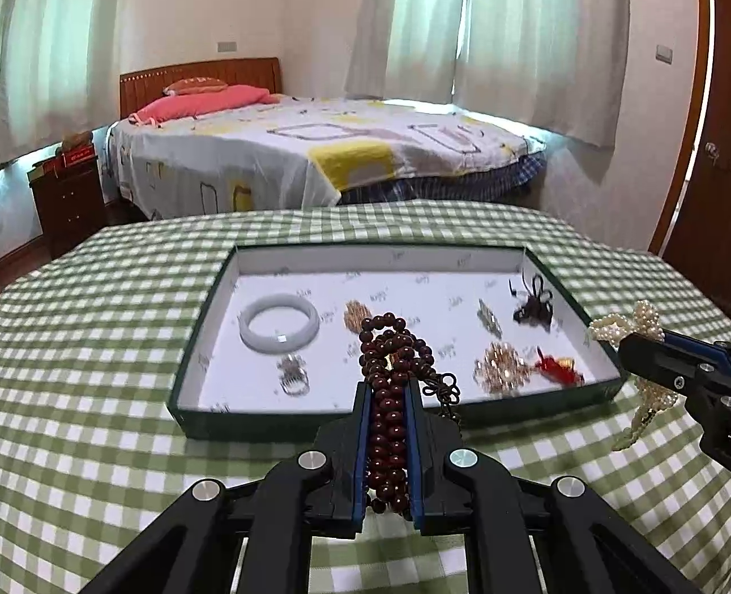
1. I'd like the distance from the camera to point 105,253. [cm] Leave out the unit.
39.6
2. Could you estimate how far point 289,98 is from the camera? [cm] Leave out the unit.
222.8
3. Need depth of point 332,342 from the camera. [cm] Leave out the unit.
28.0
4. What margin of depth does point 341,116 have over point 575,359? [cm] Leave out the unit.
86.4
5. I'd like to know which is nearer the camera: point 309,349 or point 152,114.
point 309,349
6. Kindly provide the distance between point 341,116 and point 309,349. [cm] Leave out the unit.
110.6
